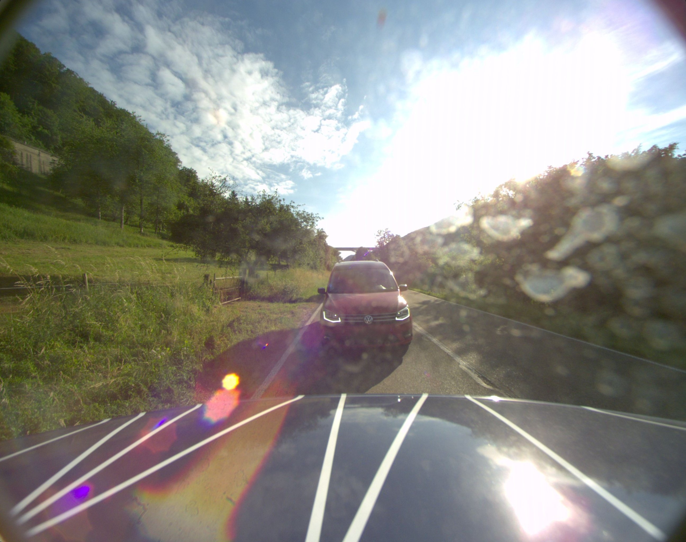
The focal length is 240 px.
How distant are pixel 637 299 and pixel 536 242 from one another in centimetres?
343

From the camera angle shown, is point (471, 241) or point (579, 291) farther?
point (471, 241)

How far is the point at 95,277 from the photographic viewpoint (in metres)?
13.4

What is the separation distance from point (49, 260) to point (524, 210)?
91.6ft

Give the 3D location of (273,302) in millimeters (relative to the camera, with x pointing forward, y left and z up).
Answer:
(12635, 3704, -1533)

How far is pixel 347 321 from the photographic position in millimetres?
4269

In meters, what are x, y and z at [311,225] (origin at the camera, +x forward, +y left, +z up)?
(17.02, 2.33, 3.41)

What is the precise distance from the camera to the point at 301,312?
948 centimetres

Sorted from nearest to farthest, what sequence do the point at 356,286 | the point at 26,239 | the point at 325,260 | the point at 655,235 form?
the point at 356,286
the point at 655,235
the point at 26,239
the point at 325,260

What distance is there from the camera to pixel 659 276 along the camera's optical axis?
23.7 feet

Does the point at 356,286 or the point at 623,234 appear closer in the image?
the point at 356,286

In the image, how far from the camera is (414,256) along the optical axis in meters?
26.3

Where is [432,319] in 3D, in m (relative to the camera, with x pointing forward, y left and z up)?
(7.89, -2.90, -1.48)

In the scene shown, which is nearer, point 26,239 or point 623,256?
point 623,256

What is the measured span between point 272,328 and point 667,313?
11.8 meters

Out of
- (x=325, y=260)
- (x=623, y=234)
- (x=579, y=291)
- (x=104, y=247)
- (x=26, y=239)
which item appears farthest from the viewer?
(x=325, y=260)

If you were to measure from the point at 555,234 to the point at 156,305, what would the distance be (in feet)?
49.9

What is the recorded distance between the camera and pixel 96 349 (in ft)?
13.5

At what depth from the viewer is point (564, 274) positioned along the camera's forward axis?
34.3ft

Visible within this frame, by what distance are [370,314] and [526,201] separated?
37.5 feet

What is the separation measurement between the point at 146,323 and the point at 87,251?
23637 mm

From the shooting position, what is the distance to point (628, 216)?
846cm

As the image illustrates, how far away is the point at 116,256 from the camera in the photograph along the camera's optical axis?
21142 mm
